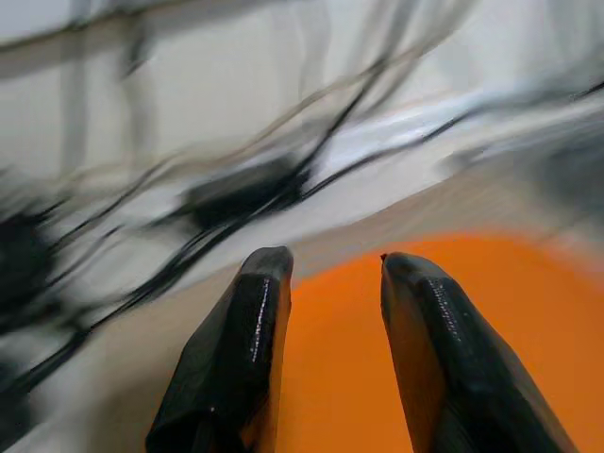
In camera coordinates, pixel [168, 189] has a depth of 16 inches.
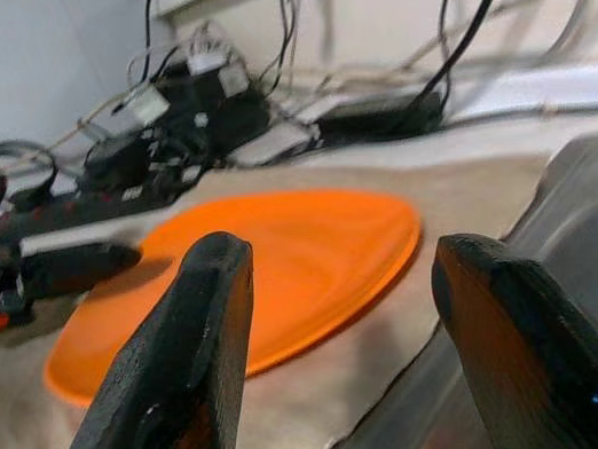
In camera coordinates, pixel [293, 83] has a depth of 24 inches.
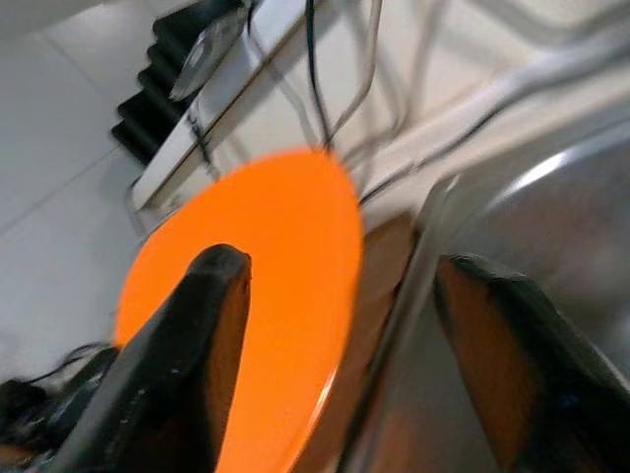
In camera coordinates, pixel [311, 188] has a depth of 10 inches.
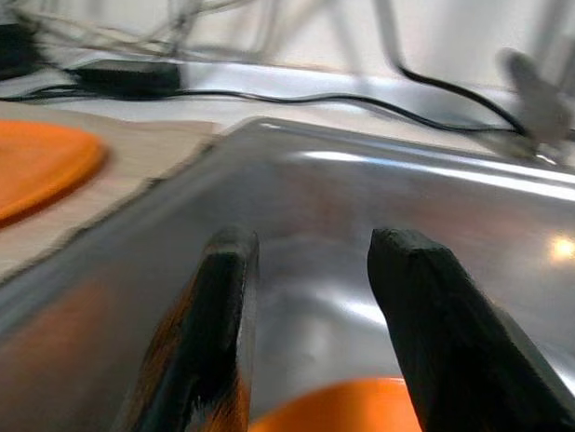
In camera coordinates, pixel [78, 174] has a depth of 10 inches.
